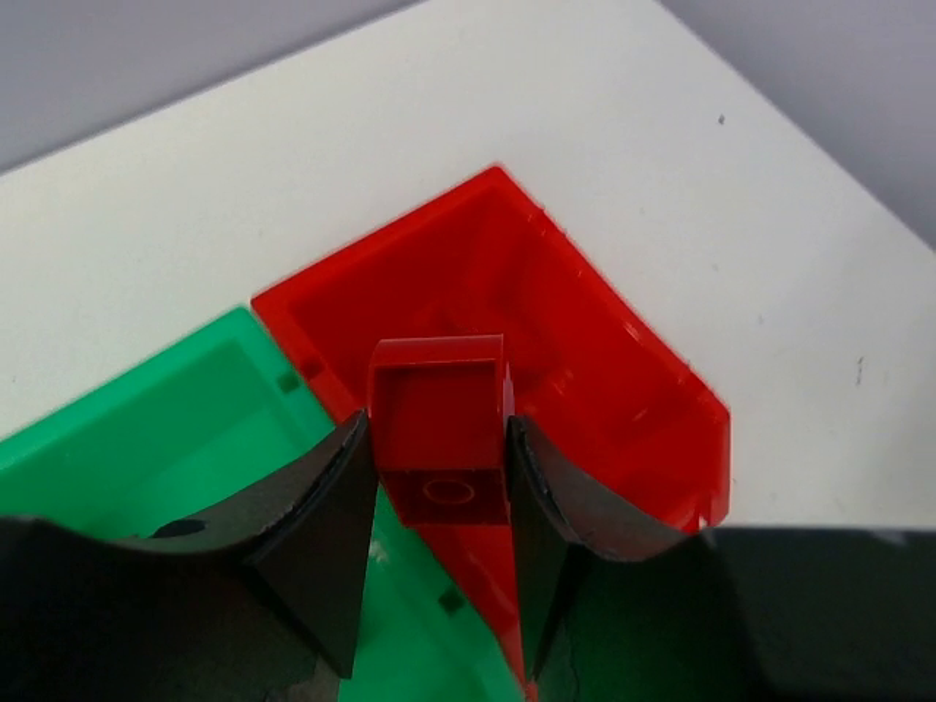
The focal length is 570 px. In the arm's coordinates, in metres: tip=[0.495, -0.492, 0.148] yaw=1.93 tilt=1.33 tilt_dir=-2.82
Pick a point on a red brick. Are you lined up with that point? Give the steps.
Red brick: at (440, 417)
Where the gripper would land if it went straight down: (443, 422)
Error right in the image ~ -0.003 m
Error up in the image ~ -0.004 m
Image right, in the arm's axes = (cos(yaw), sin(yaw)) = (cos(1.93), sin(1.93)) = (-0.352, 0.936)
Image up, in the arm's axes = (-sin(yaw), cos(yaw)) = (-0.936, -0.352)
Move = error right * image right + error up * image up = -0.003 * (-0.352, 0.936) + (-0.004) * (-0.936, -0.352) = (0.005, -0.001) m
New position = tip + move = (0.495, -0.492) + (0.005, -0.001) = (0.500, -0.493) m
Distance to move = sqrt(0.005**2 + (-0.001)**2) = 0.005 m
Lined up (within 0.02 m)? 0.005 < 0.02, so yes
